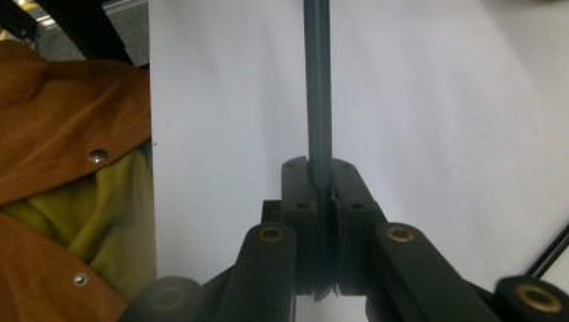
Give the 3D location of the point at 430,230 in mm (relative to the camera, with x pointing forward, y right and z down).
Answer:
(175, 81, 39)

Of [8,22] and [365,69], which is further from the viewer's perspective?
[8,22]

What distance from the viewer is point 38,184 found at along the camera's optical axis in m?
0.246

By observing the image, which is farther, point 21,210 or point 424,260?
point 21,210

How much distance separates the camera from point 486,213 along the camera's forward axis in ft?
0.569

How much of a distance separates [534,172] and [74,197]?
327mm

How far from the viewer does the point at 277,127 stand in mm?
213

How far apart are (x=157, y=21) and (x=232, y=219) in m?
0.182

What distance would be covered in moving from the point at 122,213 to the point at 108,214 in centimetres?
1.2

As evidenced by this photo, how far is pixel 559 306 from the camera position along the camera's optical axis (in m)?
0.052

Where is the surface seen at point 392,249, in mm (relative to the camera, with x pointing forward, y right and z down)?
(65, 22, 18)

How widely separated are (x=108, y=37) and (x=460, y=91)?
454 millimetres

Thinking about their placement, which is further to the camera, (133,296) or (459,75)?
(133,296)

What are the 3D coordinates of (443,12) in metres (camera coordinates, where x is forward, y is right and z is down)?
(0.223, 0.113, -0.106)

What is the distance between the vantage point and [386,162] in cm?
19.3

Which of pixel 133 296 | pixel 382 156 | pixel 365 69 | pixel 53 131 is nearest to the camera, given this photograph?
pixel 382 156

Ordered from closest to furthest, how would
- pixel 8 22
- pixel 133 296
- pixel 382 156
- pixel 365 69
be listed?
pixel 382 156 → pixel 365 69 → pixel 133 296 → pixel 8 22

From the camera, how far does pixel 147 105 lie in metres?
0.334

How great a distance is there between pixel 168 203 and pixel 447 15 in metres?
0.232

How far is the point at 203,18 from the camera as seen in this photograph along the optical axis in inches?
10.14

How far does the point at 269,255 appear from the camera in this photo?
2.50 inches

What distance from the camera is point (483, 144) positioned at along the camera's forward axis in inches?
7.35

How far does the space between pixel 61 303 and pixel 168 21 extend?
23.1cm
